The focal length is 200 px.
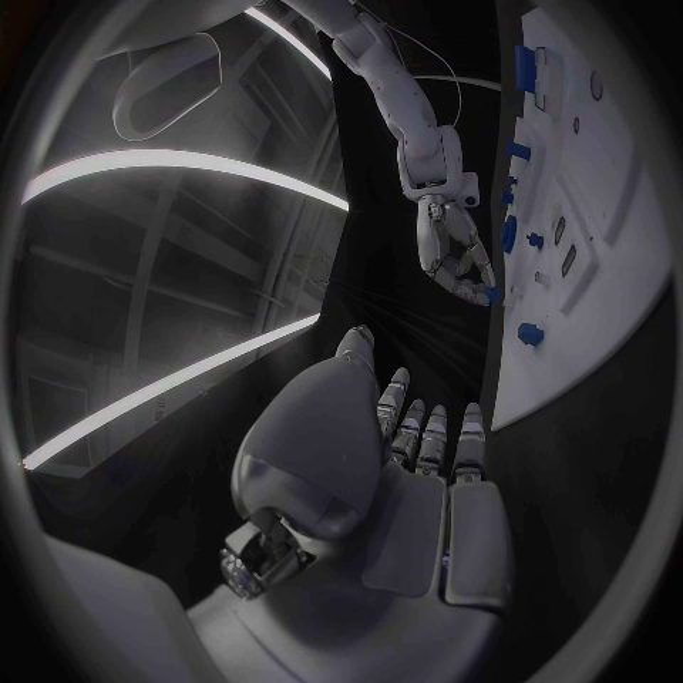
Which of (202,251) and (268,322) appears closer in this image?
(202,251)

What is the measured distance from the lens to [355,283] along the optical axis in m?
1.33

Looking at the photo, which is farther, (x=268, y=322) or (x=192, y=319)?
(x=268, y=322)

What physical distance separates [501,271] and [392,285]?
36.22 inches

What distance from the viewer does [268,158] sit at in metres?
1.78

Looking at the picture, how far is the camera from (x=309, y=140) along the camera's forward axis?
2.13m

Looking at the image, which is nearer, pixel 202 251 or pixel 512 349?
pixel 512 349

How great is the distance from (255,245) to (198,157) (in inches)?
47.50

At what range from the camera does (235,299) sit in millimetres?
2009

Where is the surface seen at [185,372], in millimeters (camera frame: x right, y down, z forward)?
(-1081, 161, 1065)

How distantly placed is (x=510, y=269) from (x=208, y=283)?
224.7 cm

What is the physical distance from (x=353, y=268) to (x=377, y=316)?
1.266 ft

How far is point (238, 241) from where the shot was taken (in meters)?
1.86

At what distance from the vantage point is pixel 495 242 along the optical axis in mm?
315

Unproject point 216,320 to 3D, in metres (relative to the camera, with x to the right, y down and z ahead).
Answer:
(-1.399, -0.189, 1.872)

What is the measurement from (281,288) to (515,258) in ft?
7.85

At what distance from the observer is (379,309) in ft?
3.88

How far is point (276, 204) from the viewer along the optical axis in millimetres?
2133

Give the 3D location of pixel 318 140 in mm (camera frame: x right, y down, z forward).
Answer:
(-388, -2332, 2235)

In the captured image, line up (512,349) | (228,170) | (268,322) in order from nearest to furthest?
(512,349) < (228,170) < (268,322)

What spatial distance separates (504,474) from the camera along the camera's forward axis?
0.12 meters

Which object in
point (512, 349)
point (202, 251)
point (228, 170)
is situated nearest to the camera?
point (512, 349)

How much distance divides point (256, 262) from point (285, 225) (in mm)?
525
